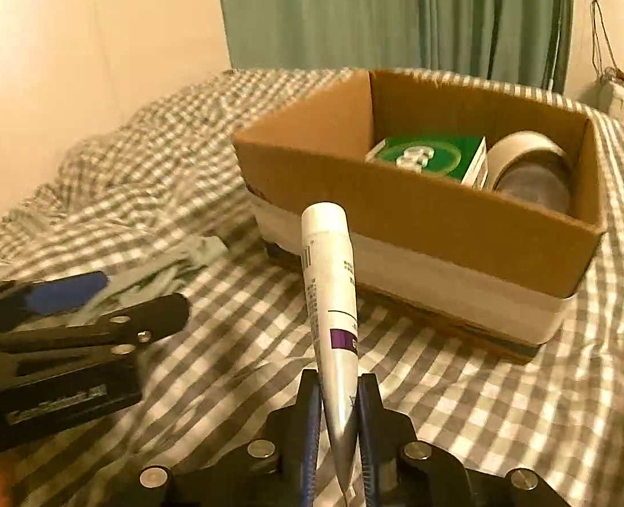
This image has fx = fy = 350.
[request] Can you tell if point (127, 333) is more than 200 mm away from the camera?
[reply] No.
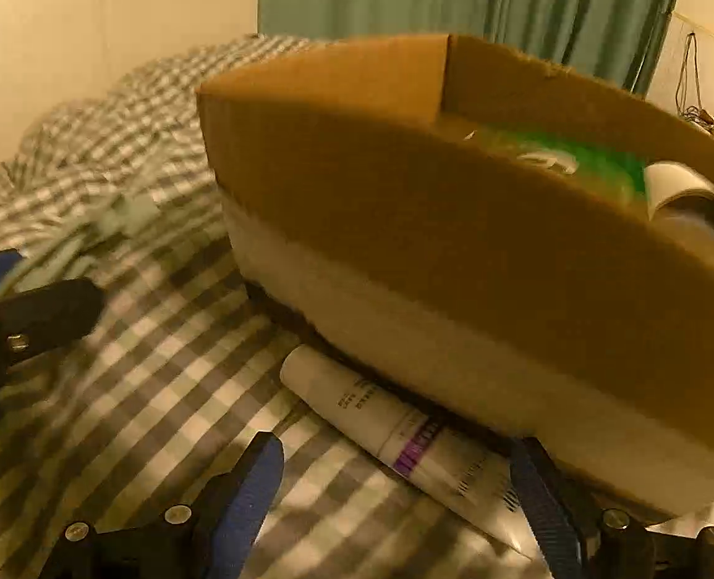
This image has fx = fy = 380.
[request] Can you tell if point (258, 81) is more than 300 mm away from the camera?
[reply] No.
